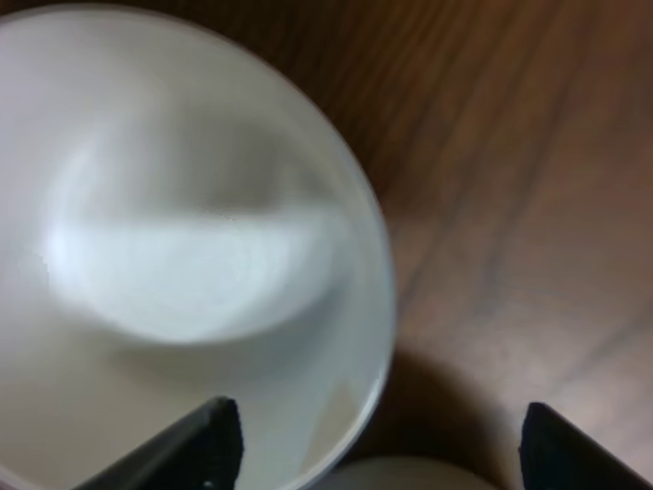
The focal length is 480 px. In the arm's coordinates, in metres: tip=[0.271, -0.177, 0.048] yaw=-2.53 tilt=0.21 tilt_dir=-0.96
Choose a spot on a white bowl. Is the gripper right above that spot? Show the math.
White bowl: pixel (88, 110)
Where the gripper would land: (375, 333)
Error right in the picture ≈ -0.079 m
Error up in the picture ≈ 0.067 m
Picture right, in the arm's axes = (cos(yaw), sin(yaw)) = (cos(-2.53), sin(-2.53)) = (-0.819, -0.574)
Picture up, in the arm's axes = (-sin(yaw), cos(yaw)) = (0.574, -0.819)
Move = error right × picture right + error up × picture up = -0.079 × (-0.819, -0.574) + 0.067 × (0.574, -0.819) = (0.103, -0.010) m
Target = tip + move = (0.271, -0.177) + (0.103, -0.010) = (0.374, -0.187) m
Distance to move = √(0.103² + (-0.010)²) = 0.103 m
Lined up (within 0.02 m)? 0.103 ≥ 0.02, so no
